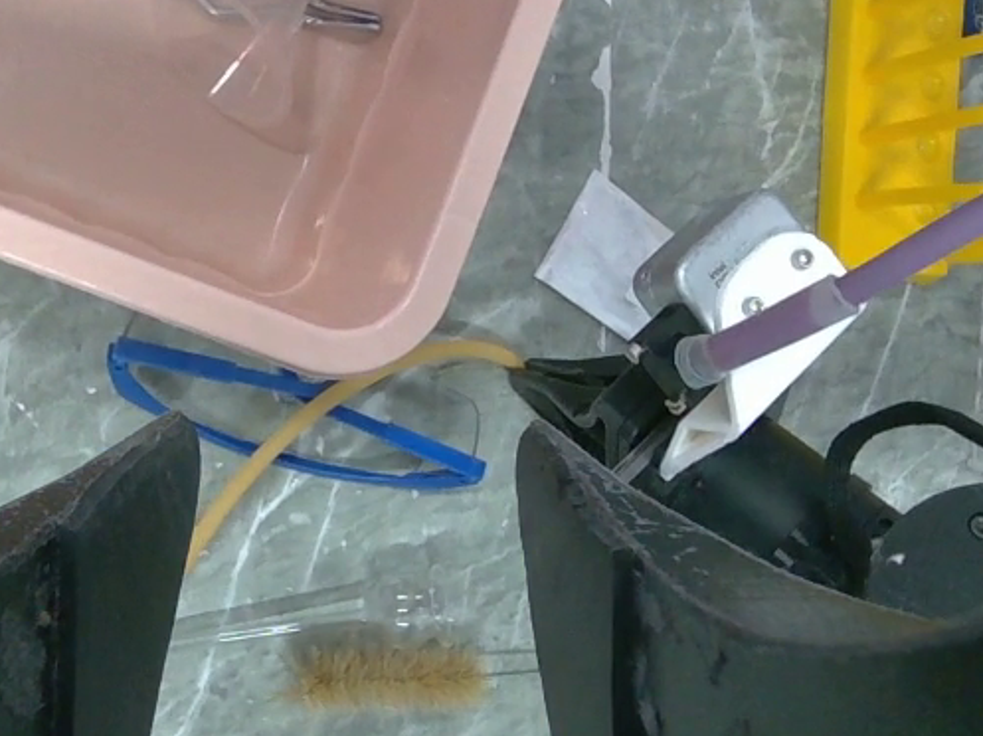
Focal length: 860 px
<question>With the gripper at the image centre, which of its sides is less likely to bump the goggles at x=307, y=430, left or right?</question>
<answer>right</answer>
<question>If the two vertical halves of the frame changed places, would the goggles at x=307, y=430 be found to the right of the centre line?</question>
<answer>yes</answer>
